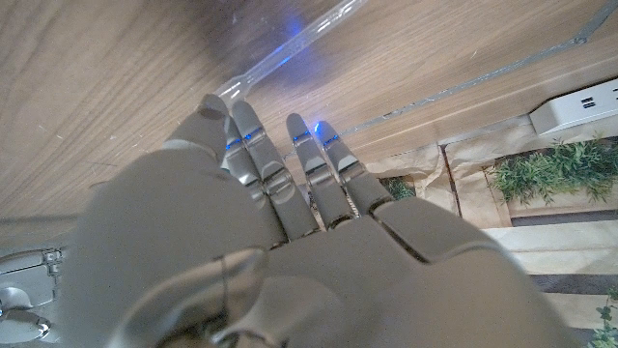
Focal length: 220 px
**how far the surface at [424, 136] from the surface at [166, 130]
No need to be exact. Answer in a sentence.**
The distance from the surface at [424, 136] to the surface at [166, 130] is 430 mm.

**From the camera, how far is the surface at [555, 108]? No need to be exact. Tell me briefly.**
The depth of the surface at [555, 108] is 364 mm.

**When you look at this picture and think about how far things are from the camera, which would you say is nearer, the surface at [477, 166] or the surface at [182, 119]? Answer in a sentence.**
In this photo, of the surface at [477, 166] and the surface at [182, 119], the one closer to the camera is the surface at [182, 119].

